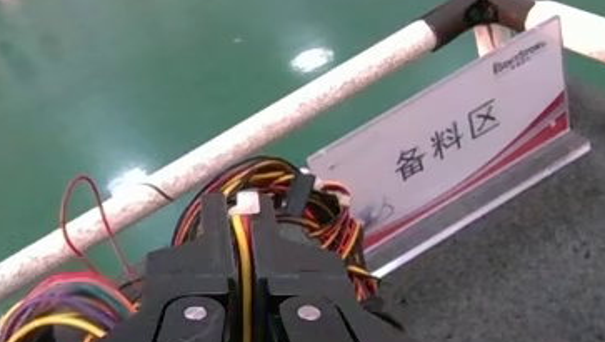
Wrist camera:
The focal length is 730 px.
Give the pixel coordinates of a label card. x=459, y=147
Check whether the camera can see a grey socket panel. No.
Give me the range from the camera to the surface at x=467, y=246. A rough figure will do. Approx. 21 inches.
